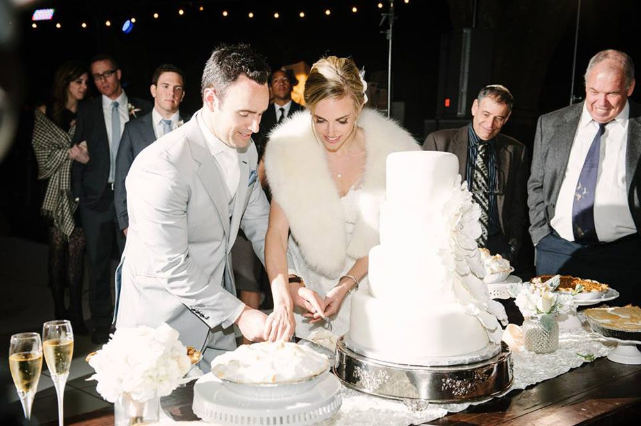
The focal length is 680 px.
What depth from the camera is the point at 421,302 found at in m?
1.82

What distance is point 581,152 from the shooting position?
11.5ft

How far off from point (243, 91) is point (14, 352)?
105 cm

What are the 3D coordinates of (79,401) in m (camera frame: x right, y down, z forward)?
(-1.32, 1.03, 3.71)

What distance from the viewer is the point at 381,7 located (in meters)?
9.34

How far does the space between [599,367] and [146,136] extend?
11.1 ft

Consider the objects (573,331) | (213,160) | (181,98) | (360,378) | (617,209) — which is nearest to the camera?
(360,378)

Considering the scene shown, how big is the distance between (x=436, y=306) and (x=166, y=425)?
80 centimetres

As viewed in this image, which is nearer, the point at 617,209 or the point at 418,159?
the point at 418,159

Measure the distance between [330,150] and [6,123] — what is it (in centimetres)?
244

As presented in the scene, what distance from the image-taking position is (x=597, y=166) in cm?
342

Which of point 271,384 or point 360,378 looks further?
point 360,378

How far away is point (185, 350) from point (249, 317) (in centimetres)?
67

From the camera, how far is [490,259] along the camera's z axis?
3.07 m

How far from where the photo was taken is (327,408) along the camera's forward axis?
1.51 metres

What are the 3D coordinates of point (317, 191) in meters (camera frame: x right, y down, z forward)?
(-0.01, -0.09, 2.67)

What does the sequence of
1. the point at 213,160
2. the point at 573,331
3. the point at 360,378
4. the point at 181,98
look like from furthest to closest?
1. the point at 181,98
2. the point at 573,331
3. the point at 213,160
4. the point at 360,378

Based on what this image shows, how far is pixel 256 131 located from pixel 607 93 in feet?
6.62

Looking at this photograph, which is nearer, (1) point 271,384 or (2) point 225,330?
(1) point 271,384

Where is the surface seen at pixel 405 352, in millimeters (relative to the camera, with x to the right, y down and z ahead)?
(225, 370, 1791)

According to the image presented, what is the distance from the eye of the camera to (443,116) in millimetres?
7270

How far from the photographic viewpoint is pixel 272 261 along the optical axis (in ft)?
8.41

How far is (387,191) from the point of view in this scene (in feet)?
6.35
